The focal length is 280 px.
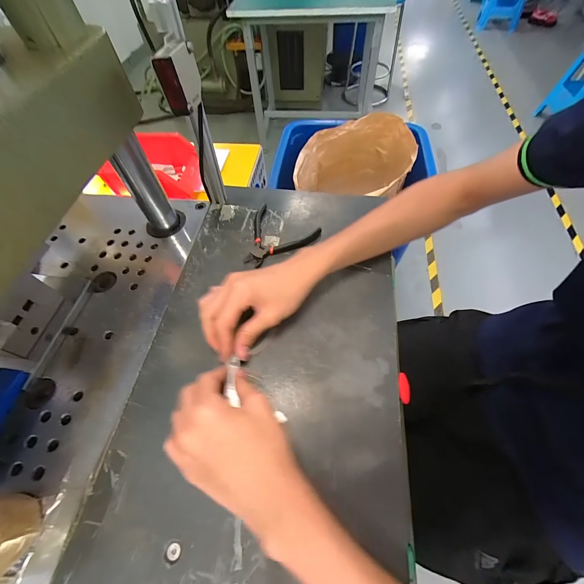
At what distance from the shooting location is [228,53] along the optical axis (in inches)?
80.51

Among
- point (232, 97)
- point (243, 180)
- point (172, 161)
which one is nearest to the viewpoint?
point (172, 161)

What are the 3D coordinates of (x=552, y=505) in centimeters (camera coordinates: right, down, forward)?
(29.5, 24.1, 31.6)

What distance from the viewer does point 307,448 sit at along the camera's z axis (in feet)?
0.924

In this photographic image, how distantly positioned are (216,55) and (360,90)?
42.68 inches

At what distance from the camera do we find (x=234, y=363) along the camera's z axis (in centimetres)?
31.7

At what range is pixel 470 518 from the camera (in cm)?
35.2

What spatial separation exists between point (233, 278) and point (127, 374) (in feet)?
0.564

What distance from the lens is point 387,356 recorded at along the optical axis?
1.083ft

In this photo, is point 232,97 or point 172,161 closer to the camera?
point 172,161

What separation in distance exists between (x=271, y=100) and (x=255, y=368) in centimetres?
258.7

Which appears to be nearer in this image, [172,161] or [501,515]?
[501,515]

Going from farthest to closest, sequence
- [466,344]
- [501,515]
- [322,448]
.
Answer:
[466,344] > [501,515] > [322,448]

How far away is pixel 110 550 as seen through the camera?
24.6cm

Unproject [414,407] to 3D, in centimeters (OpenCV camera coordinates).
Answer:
(18.1, 17.1, 41.3)

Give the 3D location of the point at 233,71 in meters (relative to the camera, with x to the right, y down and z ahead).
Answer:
(-0.434, -1.645, 2.089)

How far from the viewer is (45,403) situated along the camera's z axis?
316 mm

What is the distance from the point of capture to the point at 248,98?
2319mm

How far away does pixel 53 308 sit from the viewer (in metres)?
0.352

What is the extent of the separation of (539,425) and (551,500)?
7.8 cm

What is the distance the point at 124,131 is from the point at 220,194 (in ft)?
0.535

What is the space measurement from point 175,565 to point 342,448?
0.574ft

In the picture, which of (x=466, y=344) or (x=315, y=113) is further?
(x=315, y=113)
